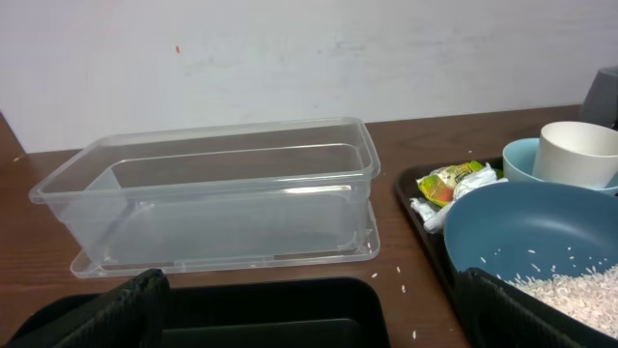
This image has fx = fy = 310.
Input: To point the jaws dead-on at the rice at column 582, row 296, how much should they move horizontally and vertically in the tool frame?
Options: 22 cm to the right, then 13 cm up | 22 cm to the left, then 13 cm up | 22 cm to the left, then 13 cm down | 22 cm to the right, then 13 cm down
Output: 22 cm to the right, then 13 cm down
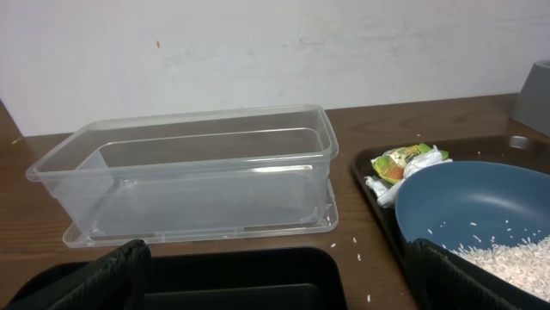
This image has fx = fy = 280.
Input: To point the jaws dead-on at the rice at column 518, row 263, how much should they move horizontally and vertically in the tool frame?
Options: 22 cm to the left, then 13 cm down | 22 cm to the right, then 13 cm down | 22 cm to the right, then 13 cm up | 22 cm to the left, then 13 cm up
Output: 22 cm to the right, then 13 cm down
